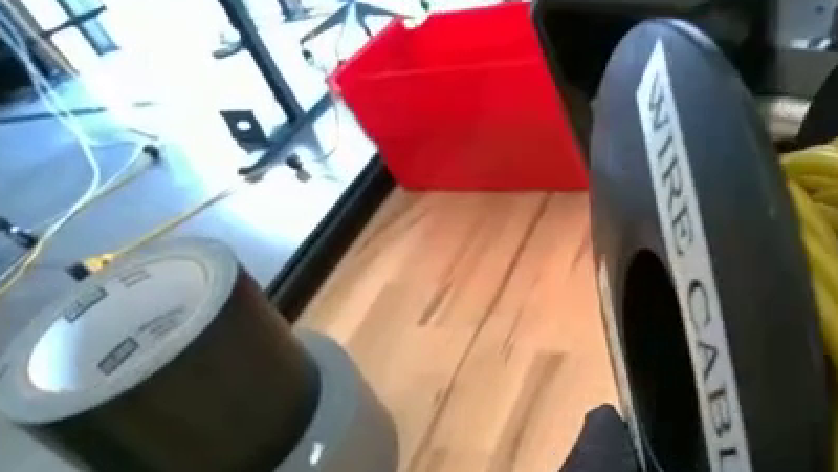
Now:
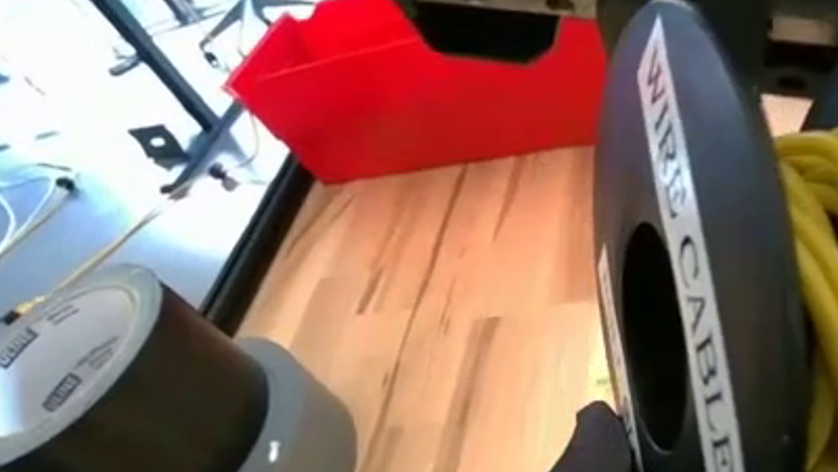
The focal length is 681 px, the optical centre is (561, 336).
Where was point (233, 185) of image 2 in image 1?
[306, 177]
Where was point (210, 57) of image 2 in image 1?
[307, 54]
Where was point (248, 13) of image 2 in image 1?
[350, 18]
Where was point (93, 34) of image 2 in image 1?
[205, 17]
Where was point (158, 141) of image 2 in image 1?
[244, 125]
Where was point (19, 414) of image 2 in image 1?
[75, 371]
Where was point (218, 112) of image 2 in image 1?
[305, 106]
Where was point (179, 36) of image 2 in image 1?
[282, 31]
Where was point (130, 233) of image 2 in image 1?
[201, 208]
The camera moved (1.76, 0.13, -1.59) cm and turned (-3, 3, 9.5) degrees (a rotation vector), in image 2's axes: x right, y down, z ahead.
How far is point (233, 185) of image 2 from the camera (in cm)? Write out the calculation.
In image 1: (306, 177)
Lens distortion: small
With the camera's turn undone = (306, 177) rotated by (3, -3, -9.5) degrees = (234, 184)
Disparity in x = 234 − 233 = 1 px, too small to triangulate
Estimated depth ≈ 251.4 cm
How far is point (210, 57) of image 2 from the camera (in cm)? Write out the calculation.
In image 1: (307, 54)
Lens distortion: small
With the camera's turn undone = (307, 54) rotated by (3, -3, -9.5) degrees = (211, 56)
Disparity in x = 211 − 210 = 1 px, too small to triangulate
Estimated depth ≈ 312.5 cm
